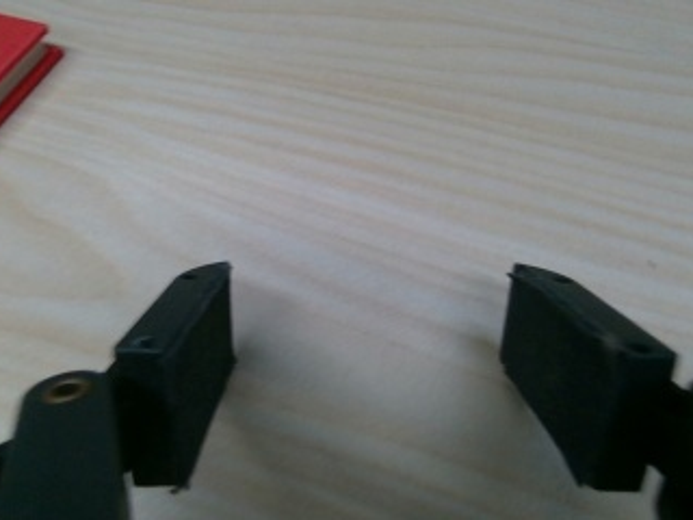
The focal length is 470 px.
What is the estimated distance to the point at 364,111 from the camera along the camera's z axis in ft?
0.471

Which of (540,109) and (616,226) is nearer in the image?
(616,226)

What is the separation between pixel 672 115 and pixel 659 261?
55mm

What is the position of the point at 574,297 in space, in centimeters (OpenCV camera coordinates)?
(3.6, 0.6, 7.7)

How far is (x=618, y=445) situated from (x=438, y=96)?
0.113 metres

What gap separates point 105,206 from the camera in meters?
0.123

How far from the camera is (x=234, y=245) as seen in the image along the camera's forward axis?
0.119m

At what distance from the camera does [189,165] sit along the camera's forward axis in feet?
0.430

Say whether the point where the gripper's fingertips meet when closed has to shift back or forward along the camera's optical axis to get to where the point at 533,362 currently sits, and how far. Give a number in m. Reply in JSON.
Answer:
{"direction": "back", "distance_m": 0.031}

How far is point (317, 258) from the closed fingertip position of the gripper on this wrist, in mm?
13

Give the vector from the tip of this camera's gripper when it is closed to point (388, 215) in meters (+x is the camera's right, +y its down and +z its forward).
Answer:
(0.008, -0.018, 0.013)

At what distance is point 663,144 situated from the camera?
0.142 metres

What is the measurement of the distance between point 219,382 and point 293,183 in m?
0.061

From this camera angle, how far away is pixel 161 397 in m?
0.062

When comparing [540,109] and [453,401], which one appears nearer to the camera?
[453,401]

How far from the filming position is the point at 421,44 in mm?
161

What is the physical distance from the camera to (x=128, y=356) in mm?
60

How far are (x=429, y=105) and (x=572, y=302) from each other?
0.089 meters

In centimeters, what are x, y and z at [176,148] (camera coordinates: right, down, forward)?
(-4.9, -3.2, 13.4)

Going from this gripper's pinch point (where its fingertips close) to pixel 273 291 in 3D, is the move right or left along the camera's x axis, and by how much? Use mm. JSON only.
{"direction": "left", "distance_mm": 20}

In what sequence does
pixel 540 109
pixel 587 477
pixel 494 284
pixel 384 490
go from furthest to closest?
pixel 540 109
pixel 494 284
pixel 384 490
pixel 587 477

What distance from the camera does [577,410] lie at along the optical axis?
0.233 ft

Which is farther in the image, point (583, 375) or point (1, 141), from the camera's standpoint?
point (1, 141)

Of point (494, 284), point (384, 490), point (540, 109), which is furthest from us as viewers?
point (540, 109)

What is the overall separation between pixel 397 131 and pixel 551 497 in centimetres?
10.0

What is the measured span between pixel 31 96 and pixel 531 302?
156 millimetres

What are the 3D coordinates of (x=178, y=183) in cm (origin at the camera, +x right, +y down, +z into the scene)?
(-4.7, -2.1, 12.8)
